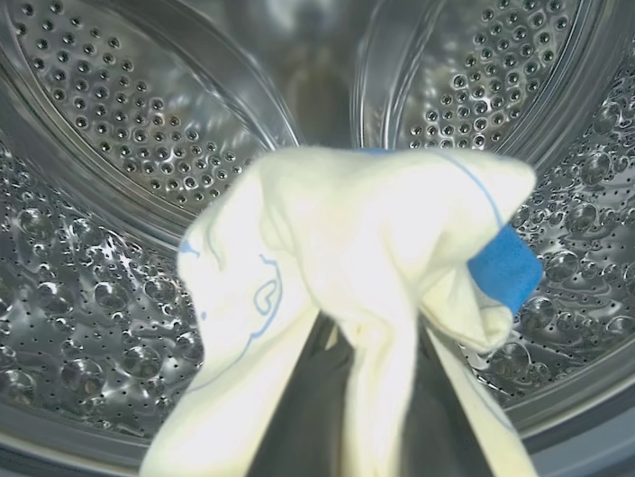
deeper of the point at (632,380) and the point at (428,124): The point at (428,124).
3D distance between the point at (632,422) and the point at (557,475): 3.5 centimetres.
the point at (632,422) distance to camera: 14.9 centimetres.
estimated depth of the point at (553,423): 17.3 centimetres.
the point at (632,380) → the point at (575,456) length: 3.7 centimetres.
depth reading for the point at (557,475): 15.9 centimetres.
